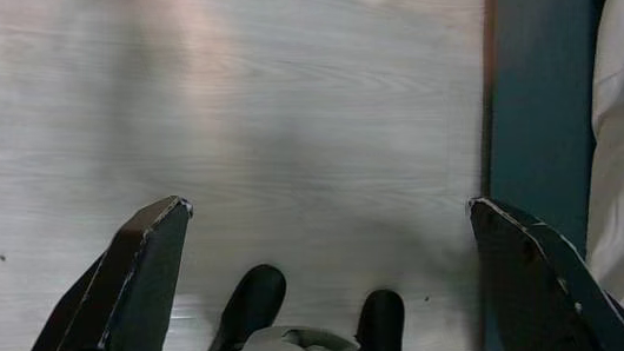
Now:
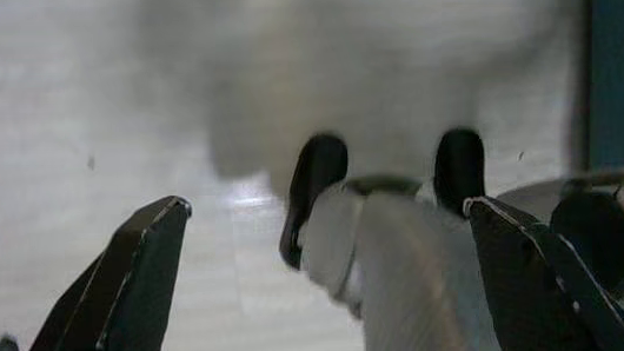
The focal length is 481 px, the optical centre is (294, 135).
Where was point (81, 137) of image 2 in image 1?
[1, 228]
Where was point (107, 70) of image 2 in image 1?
[46, 165]
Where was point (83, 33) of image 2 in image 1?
[30, 127]
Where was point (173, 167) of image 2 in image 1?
hidden
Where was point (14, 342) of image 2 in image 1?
out of view
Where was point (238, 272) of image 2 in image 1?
out of view
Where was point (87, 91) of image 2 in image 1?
[20, 183]
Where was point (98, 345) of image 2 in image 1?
on the gripper
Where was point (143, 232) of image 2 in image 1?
on the gripper
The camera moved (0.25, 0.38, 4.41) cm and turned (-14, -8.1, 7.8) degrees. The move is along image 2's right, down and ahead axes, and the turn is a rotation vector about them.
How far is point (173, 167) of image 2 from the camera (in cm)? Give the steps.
Same point in image 1: hidden, so can't triangulate
Depth ~ 61.5 cm
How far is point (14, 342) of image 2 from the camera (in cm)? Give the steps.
Same point in image 1: out of view, so can't triangulate
Depth ~ 63.0 cm
